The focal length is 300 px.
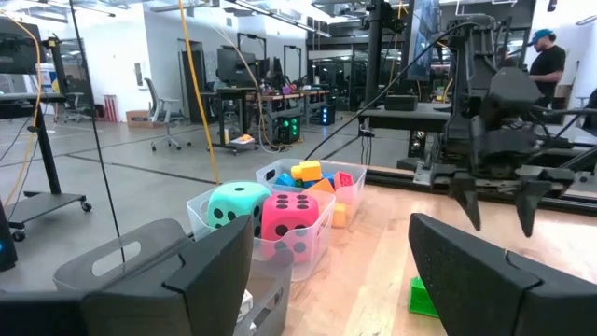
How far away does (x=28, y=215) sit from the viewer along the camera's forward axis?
2.119 meters

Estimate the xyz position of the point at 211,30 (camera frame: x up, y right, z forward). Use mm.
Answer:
(2542, -1621, 5425)

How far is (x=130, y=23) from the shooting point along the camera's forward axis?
5.314 metres

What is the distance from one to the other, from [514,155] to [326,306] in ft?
1.074

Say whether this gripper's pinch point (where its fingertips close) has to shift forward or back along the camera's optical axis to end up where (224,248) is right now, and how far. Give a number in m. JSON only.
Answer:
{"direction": "back", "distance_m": 0.031}

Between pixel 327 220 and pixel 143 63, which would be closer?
pixel 327 220

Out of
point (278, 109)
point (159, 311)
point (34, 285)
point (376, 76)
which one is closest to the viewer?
point (159, 311)

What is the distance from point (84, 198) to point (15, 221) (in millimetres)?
486

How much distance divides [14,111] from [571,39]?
19.831 feet

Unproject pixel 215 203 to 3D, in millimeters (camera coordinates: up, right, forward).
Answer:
(-50, -133, 469)

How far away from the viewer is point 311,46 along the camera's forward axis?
5287 millimetres

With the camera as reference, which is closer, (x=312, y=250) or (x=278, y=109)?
(x=312, y=250)

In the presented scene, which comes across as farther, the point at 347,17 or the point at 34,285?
the point at 347,17

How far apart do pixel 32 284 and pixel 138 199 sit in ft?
3.623

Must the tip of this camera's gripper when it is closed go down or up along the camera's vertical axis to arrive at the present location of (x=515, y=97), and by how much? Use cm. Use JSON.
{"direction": "up", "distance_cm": 12.3}

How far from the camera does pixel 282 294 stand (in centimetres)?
30.2

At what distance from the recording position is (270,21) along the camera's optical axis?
5360 millimetres

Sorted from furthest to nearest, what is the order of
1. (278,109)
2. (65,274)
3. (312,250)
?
(278,109) → (312,250) → (65,274)

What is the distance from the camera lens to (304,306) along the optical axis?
0.361m

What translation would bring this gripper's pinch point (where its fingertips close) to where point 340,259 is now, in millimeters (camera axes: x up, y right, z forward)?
(-112, 49, 340)

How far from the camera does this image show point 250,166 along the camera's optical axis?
3.559 metres

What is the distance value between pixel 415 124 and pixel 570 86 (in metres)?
4.738

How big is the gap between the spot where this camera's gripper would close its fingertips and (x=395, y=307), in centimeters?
30.3

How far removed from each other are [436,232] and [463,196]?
420 millimetres

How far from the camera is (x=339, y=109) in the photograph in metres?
5.356

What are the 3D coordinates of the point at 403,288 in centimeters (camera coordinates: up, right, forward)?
(-15.1, 13.2, 38.6)

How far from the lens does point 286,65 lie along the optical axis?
5.443 m
